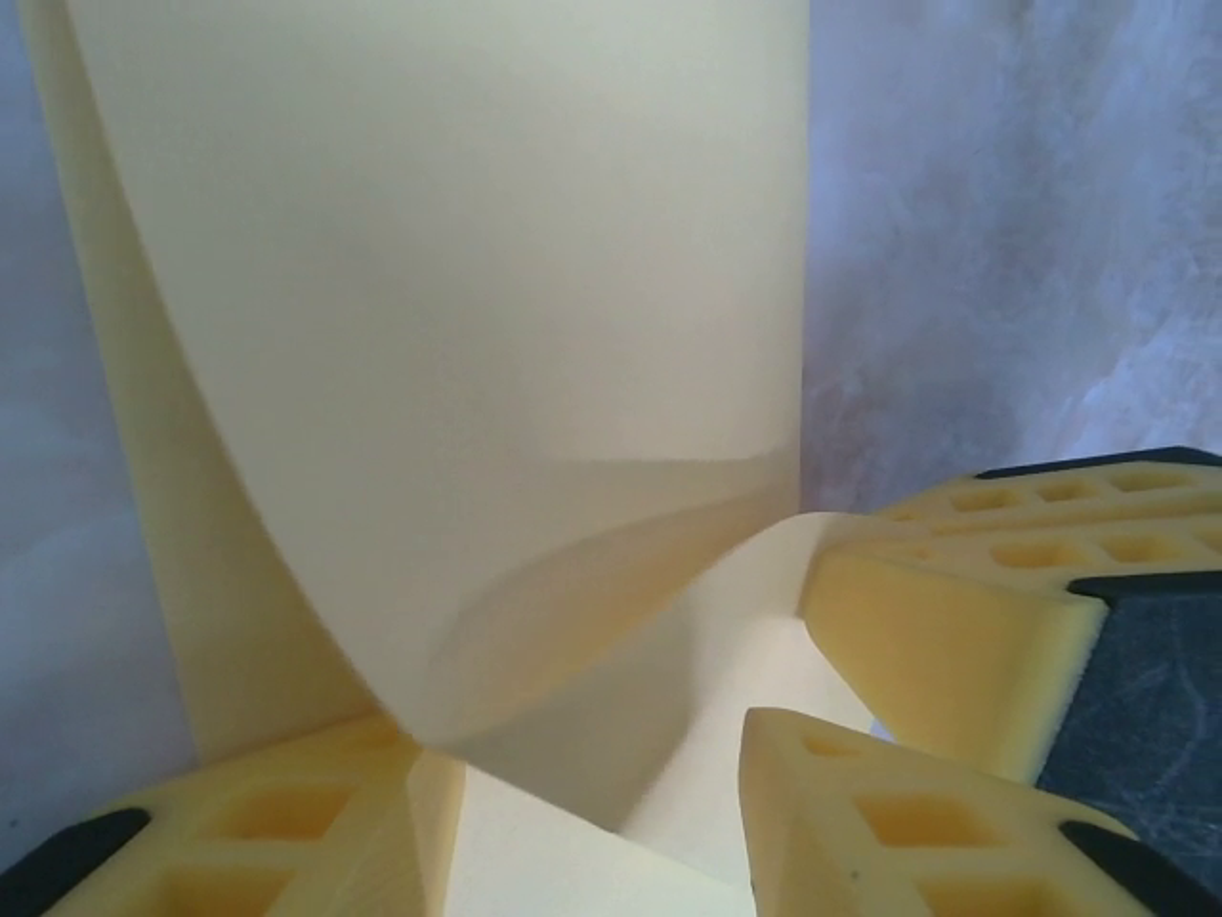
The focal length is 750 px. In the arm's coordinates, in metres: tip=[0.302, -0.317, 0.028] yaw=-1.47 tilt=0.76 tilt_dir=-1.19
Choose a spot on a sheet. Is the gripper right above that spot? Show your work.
Sheet: pixel (461, 323)
Going straight down, the gripper lands at: (545, 699)
Offset right in the image ≈ -0.010 m
Offset up in the image ≈ 0.051 m
Image right, in the arm's axes = (cos(yaw), sin(yaw)) = (cos(-1.47), sin(-1.47)) = (0.101, -0.995)
Image up, in the arm's axes = (-sin(yaw), cos(yaw)) = (0.995, 0.101)
Move = offset right · image right + offset up · image up = -0.010 · (0.101, -0.995) + 0.051 · (0.995, 0.101) = (0.050, 0.015) m
Goal = tip + move = (0.302, -0.317) + (0.050, 0.015) = (0.352, -0.302) m
Distance to move = √(0.050² + 0.015²) = 0.052 m
Lined up (within 0.02 m)? 0.052 ≥ 0.02, so no
